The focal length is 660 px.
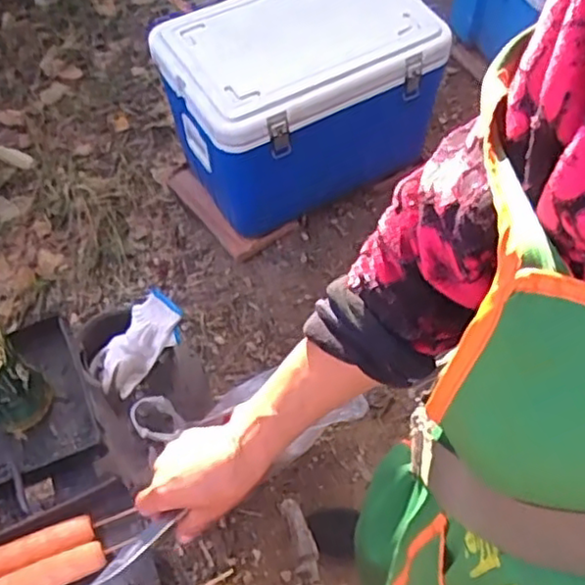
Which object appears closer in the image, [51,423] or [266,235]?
[51,423]

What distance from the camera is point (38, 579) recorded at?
0.570 metres

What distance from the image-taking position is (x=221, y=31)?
145.3 cm

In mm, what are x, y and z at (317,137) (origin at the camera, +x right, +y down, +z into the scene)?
(55, -325, 1439)

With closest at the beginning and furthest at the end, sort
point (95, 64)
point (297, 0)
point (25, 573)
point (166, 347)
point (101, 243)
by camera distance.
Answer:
point (25, 573) < point (166, 347) < point (297, 0) < point (101, 243) < point (95, 64)

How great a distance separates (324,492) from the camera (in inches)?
51.21

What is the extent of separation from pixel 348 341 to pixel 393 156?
4.148 ft

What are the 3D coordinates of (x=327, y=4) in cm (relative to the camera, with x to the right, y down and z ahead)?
(7.8, -61.6, 148.3)

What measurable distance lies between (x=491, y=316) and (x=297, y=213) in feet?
4.627

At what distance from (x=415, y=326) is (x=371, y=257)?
55 mm

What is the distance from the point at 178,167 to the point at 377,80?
0.605 m

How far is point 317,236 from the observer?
5.479 ft

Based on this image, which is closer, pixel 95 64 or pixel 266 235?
pixel 266 235

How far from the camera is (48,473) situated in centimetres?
65.2

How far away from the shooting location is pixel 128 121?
6.133 ft

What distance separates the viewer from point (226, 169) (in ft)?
4.640

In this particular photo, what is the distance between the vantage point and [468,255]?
33.2 cm

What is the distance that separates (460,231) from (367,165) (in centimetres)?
131.7

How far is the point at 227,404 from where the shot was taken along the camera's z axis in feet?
3.802

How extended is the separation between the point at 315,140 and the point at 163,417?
0.715 m

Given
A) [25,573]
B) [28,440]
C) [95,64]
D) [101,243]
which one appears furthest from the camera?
[95,64]

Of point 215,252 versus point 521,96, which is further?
point 215,252

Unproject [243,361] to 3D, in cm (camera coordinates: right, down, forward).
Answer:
(-11.1, 15.9, 150.6)
